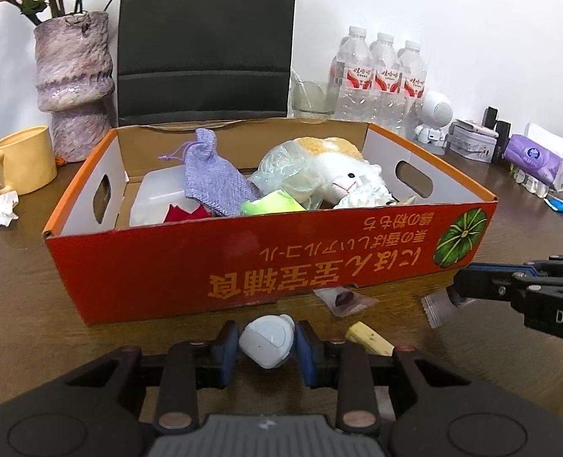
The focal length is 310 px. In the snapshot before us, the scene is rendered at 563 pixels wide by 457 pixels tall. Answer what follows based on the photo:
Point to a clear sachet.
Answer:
(438, 308)

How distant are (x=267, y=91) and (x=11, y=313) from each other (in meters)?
0.42

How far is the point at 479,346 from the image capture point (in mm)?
181

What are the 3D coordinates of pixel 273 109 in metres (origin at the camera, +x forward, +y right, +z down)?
(0.455, -0.011, -0.181)

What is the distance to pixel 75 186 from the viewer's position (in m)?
0.18

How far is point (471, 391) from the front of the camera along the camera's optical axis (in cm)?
6.0

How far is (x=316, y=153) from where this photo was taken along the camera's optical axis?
31.8 cm

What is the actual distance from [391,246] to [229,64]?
352 mm

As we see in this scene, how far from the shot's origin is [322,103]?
55.2 cm

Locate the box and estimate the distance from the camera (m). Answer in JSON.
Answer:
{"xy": [228, 264], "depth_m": 0.173}

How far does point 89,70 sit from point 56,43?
7.2cm

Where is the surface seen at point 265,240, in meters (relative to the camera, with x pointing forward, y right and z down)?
(0.170, -0.009, 0.007)

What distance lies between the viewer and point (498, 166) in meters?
0.63

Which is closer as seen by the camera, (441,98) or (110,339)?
(110,339)

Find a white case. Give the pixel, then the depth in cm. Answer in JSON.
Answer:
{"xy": [269, 345], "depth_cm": 13.5}

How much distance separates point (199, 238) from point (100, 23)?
17.06 inches

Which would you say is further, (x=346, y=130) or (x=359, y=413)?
(x=346, y=130)

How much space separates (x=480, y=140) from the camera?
0.61 m

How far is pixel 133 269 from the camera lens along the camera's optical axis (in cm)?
15.5

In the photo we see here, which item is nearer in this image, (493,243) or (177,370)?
(177,370)
